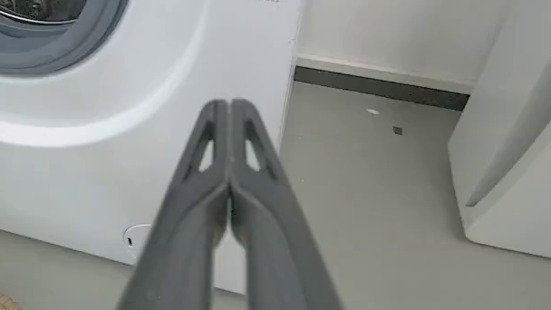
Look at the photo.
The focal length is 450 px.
**Question:** Compare the surface at x=9, y=91 with the surface at x=59, y=194: which one is closer to the camera?
**Answer:** The surface at x=9, y=91.

**Question:** Compare the surface at x=491, y=217 with the surface at x=140, y=30: which one is closer to the camera?
**Answer:** The surface at x=140, y=30.

**Question:** Compare the surface at x=433, y=279 with the surface at x=85, y=229: which one is closer to the camera?
**Answer:** The surface at x=85, y=229.

